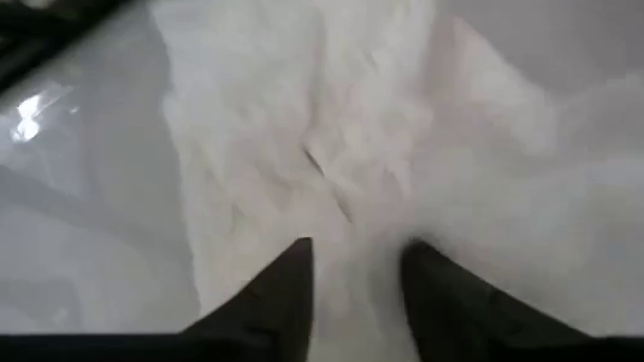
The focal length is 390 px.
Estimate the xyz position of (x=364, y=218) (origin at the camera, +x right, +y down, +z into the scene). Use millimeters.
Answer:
(12, 10, 108)

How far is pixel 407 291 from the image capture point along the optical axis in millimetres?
99

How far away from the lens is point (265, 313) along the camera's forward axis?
0.208 feet

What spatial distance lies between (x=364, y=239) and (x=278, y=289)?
0.132 feet

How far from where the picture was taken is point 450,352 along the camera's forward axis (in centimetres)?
7.3

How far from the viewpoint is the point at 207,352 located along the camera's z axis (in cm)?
3.4

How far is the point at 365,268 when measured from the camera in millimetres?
106

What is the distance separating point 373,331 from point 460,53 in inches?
3.13

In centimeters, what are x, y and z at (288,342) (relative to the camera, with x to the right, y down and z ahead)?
(-0.6, 2.8, 6.6)

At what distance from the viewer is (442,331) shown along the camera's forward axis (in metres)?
0.077

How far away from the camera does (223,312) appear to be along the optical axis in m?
0.064

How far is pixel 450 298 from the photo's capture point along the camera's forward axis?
2.87 inches

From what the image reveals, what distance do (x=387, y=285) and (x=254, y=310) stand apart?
5.0cm

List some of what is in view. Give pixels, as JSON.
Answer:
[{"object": "raised hump", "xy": [354, 189]}]
